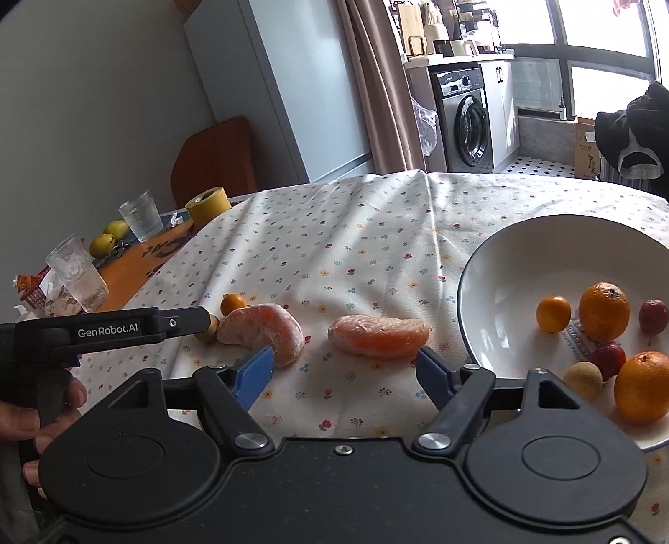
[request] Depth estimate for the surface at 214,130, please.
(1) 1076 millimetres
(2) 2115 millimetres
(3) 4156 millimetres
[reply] (1)
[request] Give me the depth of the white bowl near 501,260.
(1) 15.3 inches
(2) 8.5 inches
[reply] (2)
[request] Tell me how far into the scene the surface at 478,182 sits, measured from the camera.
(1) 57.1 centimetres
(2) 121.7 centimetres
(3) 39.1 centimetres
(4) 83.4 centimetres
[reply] (3)
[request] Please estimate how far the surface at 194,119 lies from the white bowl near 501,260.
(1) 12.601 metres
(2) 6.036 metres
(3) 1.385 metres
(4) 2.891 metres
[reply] (3)
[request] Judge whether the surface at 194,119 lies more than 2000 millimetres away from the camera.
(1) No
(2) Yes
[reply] (1)
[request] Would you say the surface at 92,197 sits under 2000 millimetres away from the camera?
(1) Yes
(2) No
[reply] (1)
